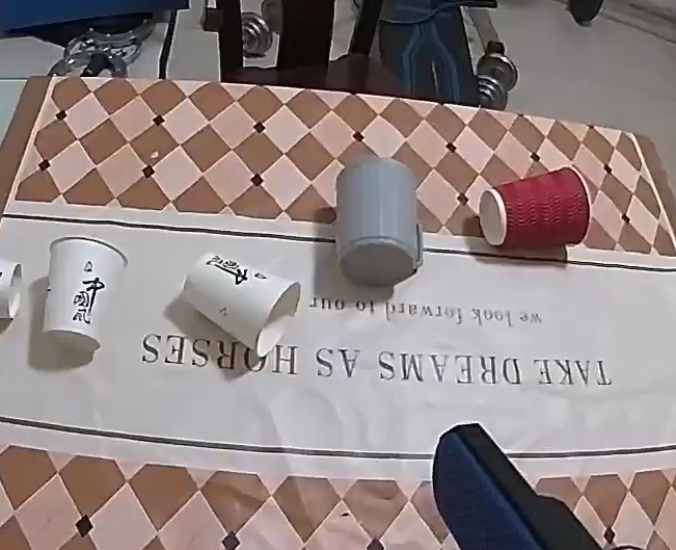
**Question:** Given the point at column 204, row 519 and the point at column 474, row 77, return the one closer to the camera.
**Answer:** Looks like the point at column 204, row 519.

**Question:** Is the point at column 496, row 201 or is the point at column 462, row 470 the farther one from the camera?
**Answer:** The point at column 496, row 201 is farther.

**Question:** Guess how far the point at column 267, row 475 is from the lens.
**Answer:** 51.4 cm.

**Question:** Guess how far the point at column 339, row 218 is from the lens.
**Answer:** Somewhere near 61.8 cm.

